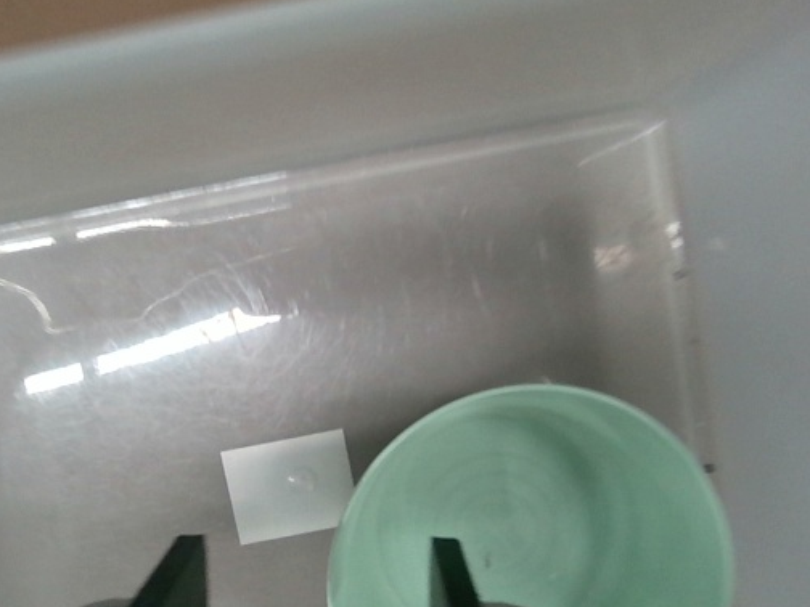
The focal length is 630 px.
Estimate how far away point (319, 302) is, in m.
0.223
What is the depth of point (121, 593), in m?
0.231
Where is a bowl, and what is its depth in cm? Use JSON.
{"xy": [544, 527], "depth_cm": 23.2}
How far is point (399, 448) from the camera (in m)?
0.222
